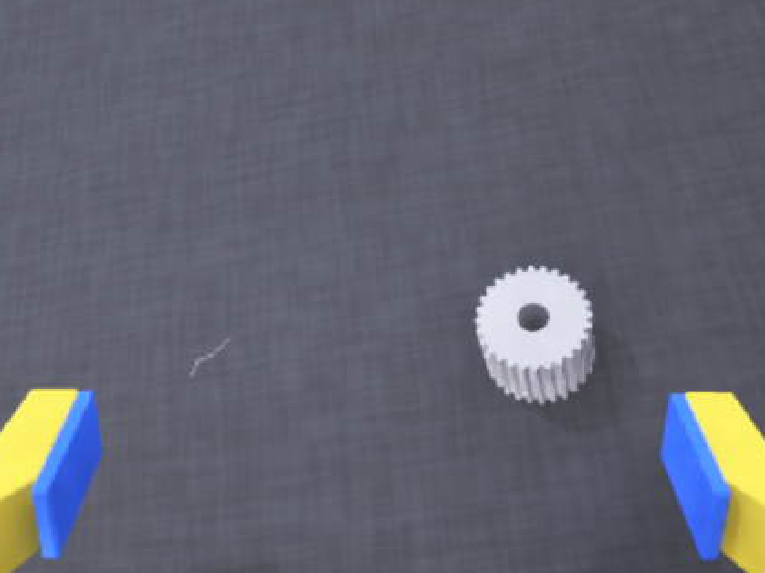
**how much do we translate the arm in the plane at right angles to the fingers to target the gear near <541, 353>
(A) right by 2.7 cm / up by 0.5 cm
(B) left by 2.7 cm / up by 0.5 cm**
(A)

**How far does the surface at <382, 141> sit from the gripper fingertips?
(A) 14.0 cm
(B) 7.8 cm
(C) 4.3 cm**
(B)

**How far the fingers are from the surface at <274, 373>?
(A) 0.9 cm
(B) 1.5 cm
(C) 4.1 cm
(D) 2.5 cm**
(C)

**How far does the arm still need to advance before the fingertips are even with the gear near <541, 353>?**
1.2 cm.

